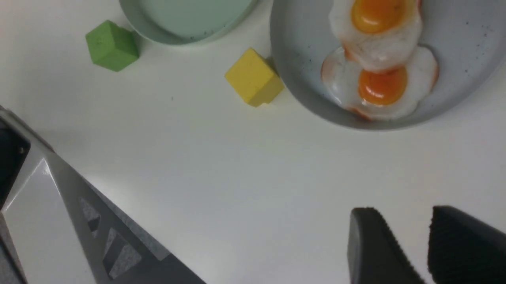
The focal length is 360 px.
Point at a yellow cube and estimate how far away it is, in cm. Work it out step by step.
Location: (252, 77)
Edges: (237, 60), (271, 100)
Span in the image = sqrt((271 - 237)**2 + (100 - 60)**2) = 52 px
Actual span ~ 4.8 cm
Depth = focal length * actual span / span in the image = 360 * 4.8 / 52 = 33.2 cm
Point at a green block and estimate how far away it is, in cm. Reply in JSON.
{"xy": [109, 40], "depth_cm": 37.5}
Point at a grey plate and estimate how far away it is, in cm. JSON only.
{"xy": [464, 23], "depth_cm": 27.9}
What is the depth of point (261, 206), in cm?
33.7
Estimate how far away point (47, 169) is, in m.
0.440
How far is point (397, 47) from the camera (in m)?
0.280
